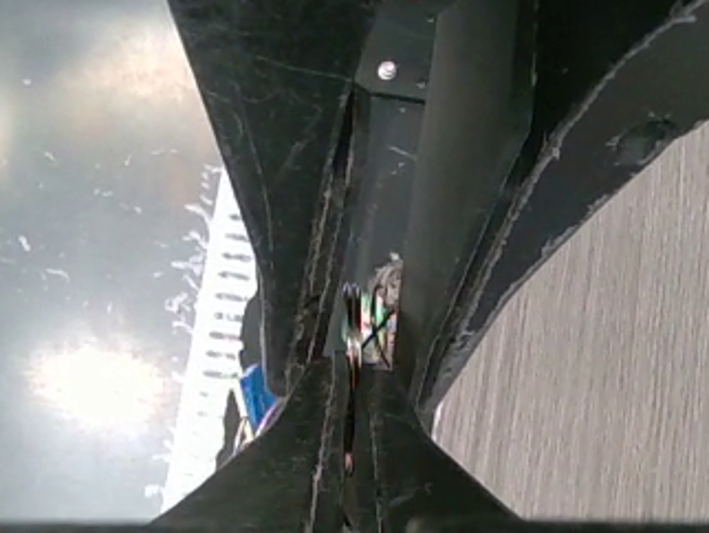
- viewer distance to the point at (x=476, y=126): 13.2 cm
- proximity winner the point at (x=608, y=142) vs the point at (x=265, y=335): the point at (x=608, y=142)
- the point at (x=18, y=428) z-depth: 46.4 cm
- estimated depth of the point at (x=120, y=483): 46.1 cm
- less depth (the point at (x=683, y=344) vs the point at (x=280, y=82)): the point at (x=280, y=82)
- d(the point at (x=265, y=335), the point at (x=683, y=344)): 39.7 cm
